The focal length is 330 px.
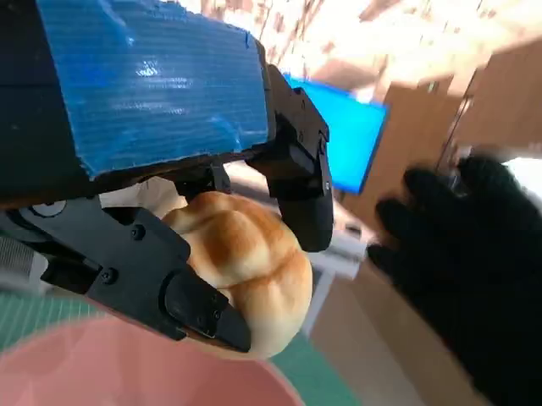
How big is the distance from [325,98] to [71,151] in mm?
1218

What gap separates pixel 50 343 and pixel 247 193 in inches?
42.50

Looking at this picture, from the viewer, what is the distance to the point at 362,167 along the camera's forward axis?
3.992 ft

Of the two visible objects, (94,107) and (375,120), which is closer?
(94,107)

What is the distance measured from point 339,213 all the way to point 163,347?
1.276m

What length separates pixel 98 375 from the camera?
0.237m

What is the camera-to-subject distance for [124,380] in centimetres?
24.8

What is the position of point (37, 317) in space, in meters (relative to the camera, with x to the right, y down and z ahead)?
(-0.240, 0.116, 0.340)

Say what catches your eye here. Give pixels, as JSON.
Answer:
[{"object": "roll", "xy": [246, 271]}]

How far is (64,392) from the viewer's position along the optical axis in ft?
0.714

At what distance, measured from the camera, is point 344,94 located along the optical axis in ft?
3.922

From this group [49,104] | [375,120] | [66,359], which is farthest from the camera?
[375,120]

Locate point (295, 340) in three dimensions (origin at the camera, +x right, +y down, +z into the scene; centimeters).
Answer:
(3.6, 19.5, 47.6)

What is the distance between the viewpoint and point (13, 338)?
305 mm

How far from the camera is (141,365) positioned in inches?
10.05

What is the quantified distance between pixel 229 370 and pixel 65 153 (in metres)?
0.251

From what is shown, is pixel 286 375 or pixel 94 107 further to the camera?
pixel 286 375

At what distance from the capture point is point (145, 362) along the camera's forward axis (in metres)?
0.257
